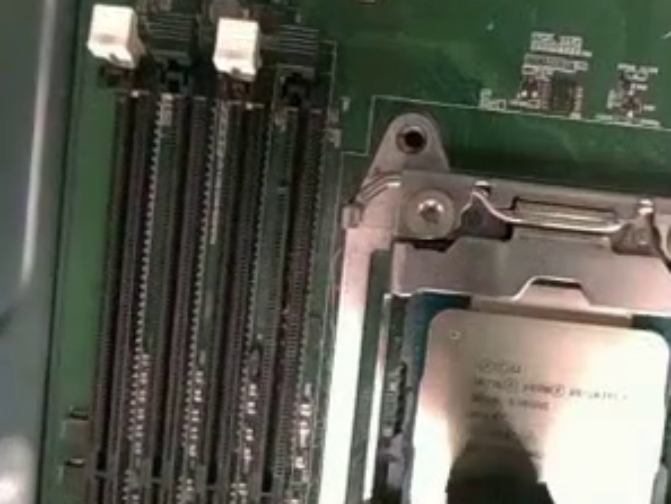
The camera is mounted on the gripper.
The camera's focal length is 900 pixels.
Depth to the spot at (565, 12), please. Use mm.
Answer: about 155 mm
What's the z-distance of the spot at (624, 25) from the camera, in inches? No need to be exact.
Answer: about 6 in
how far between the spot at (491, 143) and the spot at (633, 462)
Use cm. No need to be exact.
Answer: about 6 cm
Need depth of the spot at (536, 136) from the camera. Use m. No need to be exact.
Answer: about 0.16 m
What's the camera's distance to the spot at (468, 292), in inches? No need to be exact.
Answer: about 6 in
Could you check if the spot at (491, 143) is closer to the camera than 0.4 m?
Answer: yep
